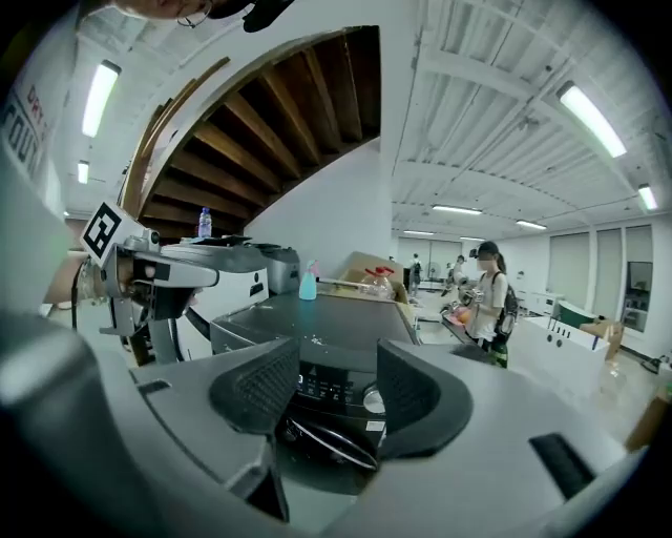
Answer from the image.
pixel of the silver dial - (371, 399)
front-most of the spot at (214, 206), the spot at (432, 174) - the spot at (214, 206)
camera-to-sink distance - sink not visible
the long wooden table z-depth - long wooden table not visible
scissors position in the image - no scissors in this image
